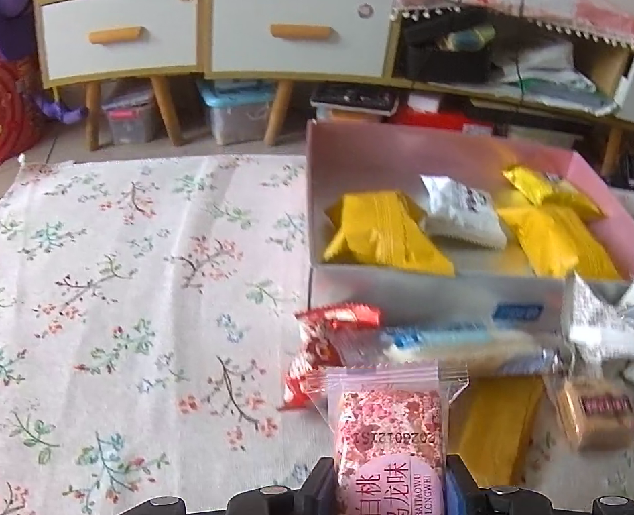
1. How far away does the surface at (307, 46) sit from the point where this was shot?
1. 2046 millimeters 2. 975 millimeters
2. 975 millimeters
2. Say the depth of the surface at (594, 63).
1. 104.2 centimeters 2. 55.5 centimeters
1. 104.2 centimeters
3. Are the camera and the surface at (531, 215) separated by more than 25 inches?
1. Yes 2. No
2. No
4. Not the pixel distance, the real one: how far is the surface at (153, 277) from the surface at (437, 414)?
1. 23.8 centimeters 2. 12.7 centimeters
1. 23.8 centimeters
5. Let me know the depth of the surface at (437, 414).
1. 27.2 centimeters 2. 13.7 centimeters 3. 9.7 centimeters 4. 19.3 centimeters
2. 13.7 centimeters
